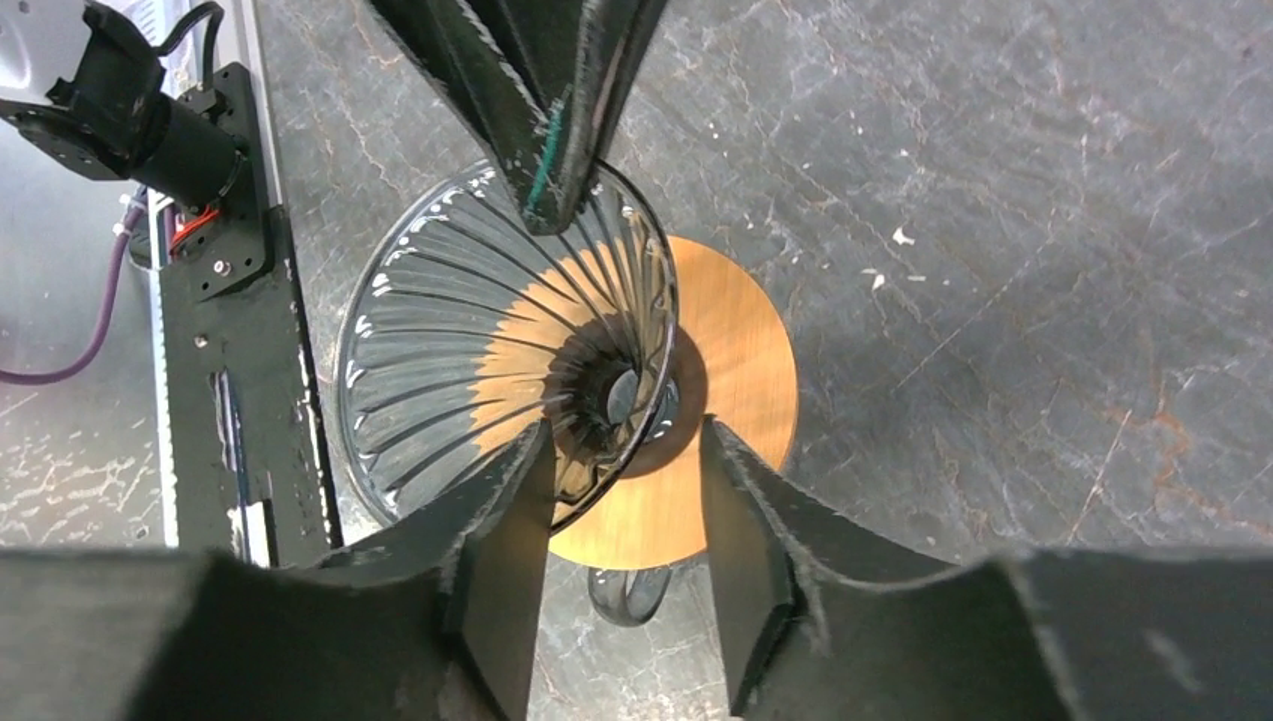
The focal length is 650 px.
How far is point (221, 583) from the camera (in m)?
0.034
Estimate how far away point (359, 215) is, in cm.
44.0
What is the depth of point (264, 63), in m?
0.515
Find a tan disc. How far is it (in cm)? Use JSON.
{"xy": [638, 532], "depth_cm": 21.5}
